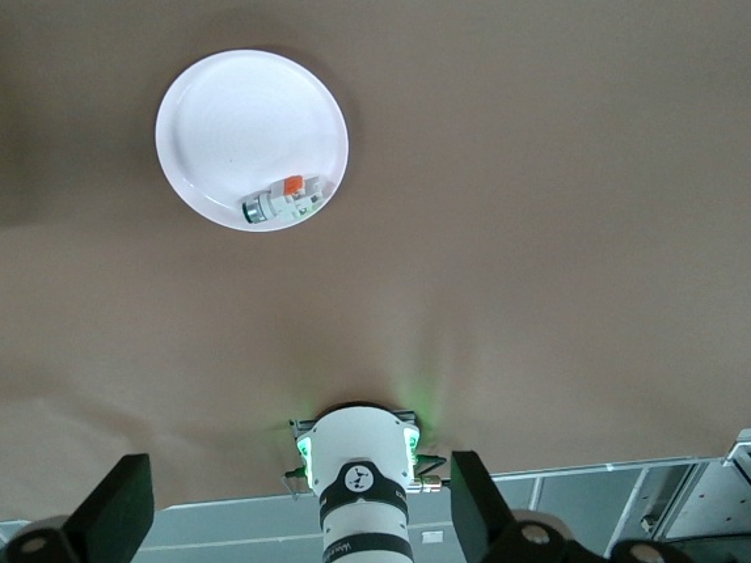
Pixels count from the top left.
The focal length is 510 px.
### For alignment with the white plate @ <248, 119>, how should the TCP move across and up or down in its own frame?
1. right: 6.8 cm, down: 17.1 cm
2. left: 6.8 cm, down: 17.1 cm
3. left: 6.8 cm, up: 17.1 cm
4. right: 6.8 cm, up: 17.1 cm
3

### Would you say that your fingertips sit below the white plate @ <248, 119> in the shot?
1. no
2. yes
2

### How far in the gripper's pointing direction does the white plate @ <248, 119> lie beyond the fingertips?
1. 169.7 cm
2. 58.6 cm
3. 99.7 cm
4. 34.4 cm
4

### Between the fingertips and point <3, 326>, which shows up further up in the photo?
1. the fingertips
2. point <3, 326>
2

